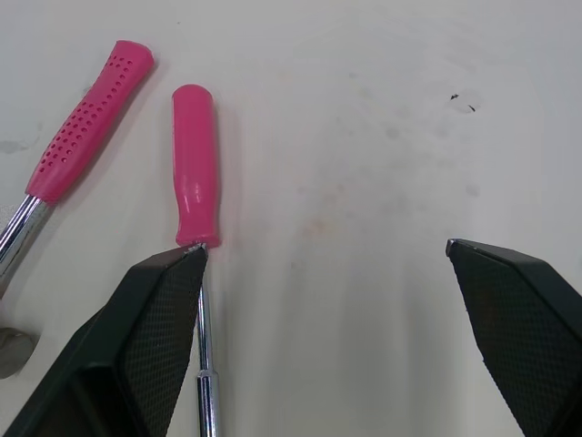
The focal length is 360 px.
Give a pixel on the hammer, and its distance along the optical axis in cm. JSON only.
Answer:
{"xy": [86, 122], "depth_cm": 18.2}

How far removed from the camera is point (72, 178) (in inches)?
6.94

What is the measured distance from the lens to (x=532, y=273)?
0.070m

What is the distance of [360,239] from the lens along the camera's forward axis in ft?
0.526

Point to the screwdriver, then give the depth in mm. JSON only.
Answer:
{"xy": [193, 177], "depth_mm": 159}

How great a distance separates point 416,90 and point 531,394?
0.160 metres

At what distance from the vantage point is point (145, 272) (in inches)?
2.84

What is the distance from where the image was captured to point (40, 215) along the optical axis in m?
0.173

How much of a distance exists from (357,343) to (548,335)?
0.088 meters

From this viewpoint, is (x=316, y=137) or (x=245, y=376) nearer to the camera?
(x=245, y=376)

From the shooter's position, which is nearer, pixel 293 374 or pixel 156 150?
pixel 293 374

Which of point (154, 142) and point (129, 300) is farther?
point (154, 142)

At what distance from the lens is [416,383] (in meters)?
0.133

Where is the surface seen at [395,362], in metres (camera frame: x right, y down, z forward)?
(0.040, 0.056, 0.138)

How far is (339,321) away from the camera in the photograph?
0.147 m

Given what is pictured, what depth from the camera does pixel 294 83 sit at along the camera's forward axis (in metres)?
0.193

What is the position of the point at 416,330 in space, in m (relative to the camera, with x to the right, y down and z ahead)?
(0.050, 0.045, 0.142)

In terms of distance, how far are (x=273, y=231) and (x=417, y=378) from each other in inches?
3.30

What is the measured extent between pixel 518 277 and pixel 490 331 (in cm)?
1.8
